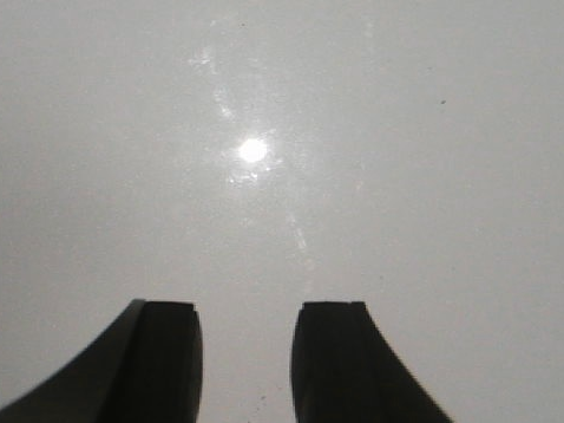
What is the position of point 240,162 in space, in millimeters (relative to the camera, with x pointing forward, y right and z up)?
(438, -32, 37)

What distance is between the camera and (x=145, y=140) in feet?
1.471

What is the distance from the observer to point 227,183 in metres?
0.433

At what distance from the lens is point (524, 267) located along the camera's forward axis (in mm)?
403

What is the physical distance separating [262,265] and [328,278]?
0.155 feet

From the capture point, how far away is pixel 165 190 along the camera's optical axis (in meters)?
0.434

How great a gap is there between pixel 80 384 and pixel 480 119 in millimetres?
409

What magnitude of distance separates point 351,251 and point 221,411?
0.140 meters

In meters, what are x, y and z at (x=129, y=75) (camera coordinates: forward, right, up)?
(0.468, -0.125, 0.112)

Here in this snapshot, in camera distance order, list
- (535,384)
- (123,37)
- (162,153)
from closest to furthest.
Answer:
(535,384) < (162,153) < (123,37)

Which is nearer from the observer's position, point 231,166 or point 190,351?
point 190,351

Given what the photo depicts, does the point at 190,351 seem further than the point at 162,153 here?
No

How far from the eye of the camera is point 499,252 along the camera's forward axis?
40.7 cm

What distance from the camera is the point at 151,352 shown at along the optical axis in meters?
0.096

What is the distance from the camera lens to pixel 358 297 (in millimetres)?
401

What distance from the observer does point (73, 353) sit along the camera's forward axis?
15.68 inches

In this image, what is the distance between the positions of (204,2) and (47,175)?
193mm

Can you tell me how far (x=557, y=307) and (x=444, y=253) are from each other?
0.255 feet

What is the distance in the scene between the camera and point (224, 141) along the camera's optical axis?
44.5cm

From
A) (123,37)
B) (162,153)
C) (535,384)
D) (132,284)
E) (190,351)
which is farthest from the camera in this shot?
(123,37)

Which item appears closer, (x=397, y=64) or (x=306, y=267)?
(x=306, y=267)

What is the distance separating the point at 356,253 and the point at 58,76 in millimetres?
283

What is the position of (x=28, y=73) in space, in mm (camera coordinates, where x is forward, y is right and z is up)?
(473, -211, 114)
